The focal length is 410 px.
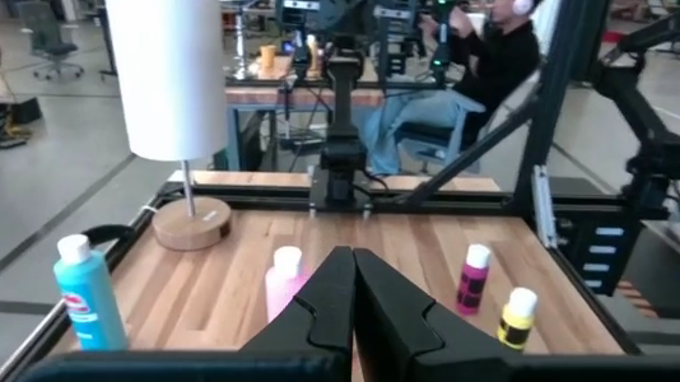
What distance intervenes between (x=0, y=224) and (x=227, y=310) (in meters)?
2.554

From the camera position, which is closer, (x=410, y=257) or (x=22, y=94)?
(x=410, y=257)

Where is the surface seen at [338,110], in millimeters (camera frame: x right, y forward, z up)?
(-5, 806, 156)

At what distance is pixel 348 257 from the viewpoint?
98 mm

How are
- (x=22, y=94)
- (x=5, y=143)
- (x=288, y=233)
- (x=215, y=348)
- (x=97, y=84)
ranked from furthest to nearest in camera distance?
(x=97, y=84) > (x=22, y=94) > (x=5, y=143) > (x=288, y=233) > (x=215, y=348)

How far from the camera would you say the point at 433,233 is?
764 millimetres

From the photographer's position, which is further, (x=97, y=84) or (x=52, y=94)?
(x=97, y=84)

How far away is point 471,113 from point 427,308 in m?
2.197

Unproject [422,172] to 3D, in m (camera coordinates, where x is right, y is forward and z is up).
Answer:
(0.471, 2.418, 0.106)

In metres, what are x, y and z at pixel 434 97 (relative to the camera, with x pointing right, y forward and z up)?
(0.480, 2.140, 0.476)

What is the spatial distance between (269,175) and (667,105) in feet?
13.479

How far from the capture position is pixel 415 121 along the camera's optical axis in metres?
2.223

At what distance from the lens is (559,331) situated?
0.553m

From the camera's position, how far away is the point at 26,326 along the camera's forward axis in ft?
5.301

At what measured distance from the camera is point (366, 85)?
6.075ft

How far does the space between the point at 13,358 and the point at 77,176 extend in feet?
9.644

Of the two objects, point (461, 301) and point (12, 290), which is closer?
point (461, 301)

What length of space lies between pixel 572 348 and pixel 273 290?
391mm

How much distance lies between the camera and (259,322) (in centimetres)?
54.9

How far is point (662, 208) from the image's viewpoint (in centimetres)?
82.5

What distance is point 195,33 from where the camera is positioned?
566 millimetres

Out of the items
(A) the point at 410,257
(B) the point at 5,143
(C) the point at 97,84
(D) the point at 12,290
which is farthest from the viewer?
(C) the point at 97,84

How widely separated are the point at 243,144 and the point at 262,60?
425 millimetres
